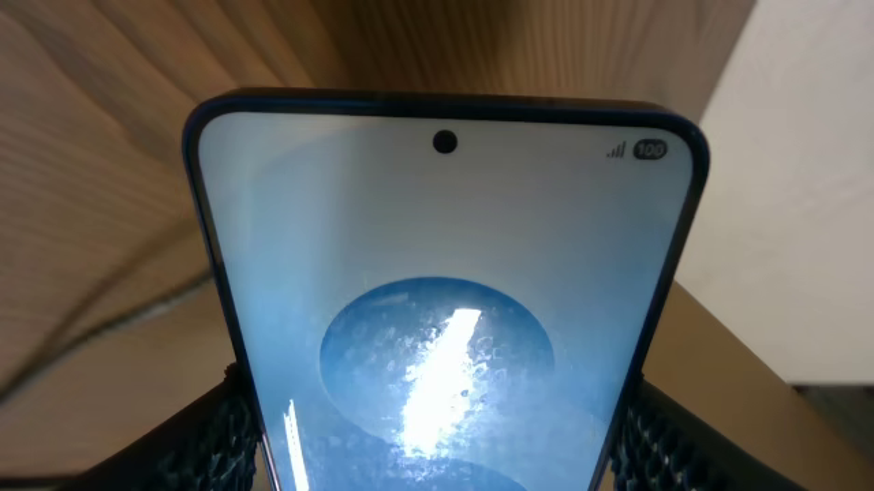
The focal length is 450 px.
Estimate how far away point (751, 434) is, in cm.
78.4
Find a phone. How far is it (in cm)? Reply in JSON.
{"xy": [444, 231], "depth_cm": 6.8}
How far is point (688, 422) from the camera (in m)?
0.075
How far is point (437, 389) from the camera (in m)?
0.084
